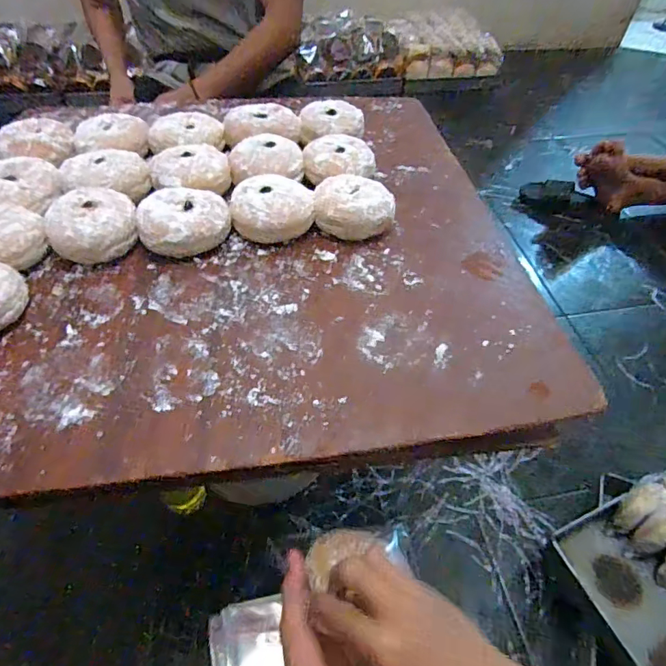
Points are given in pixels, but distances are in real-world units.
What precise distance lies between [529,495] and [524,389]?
21.68 inches

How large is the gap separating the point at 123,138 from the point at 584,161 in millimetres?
1195

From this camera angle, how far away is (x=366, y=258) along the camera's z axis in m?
0.48

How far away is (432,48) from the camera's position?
68.41 inches

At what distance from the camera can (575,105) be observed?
2.20 meters

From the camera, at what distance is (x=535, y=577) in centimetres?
74.9

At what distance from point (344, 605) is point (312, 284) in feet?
0.88

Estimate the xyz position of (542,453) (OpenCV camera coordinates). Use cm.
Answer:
(39.5, 22.6, 88.8)

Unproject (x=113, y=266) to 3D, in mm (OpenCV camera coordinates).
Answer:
(-213, -65, 457)

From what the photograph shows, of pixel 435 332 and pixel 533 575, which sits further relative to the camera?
pixel 533 575

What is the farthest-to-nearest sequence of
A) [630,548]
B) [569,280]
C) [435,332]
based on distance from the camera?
[569,280], [630,548], [435,332]

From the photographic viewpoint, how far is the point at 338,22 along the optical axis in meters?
1.69

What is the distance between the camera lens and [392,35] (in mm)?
1725

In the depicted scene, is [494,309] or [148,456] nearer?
[148,456]

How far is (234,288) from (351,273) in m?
0.12

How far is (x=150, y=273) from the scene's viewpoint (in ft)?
1.50

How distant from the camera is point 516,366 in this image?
1.325ft

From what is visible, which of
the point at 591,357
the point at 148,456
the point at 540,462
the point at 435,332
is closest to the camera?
the point at 148,456

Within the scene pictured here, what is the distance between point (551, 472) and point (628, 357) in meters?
0.40

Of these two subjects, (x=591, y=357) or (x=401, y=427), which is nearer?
(x=401, y=427)

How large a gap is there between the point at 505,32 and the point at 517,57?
0.426ft

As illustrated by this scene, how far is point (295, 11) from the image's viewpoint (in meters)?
0.95

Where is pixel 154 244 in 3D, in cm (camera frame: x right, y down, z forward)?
(-17.2, -8.6, 45.7)
